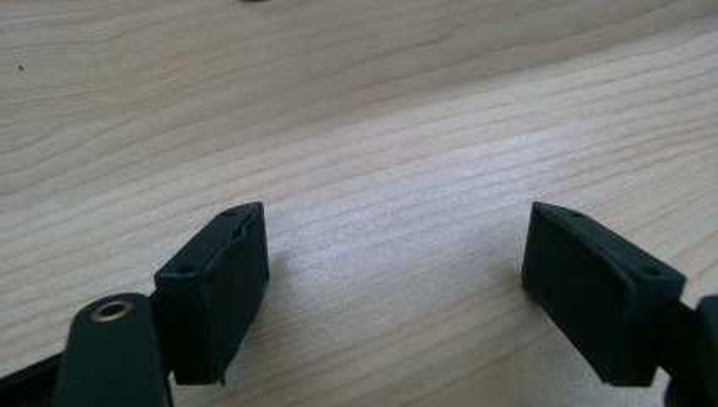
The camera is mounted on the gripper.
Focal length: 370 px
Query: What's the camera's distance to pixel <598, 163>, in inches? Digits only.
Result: 4.8
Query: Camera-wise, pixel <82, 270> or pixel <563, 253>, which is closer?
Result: pixel <563, 253>
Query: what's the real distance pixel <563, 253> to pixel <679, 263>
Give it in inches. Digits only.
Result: 2.3
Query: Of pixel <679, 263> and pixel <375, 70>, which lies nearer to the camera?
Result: pixel <679, 263>
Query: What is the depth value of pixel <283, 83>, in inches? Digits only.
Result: 5.6
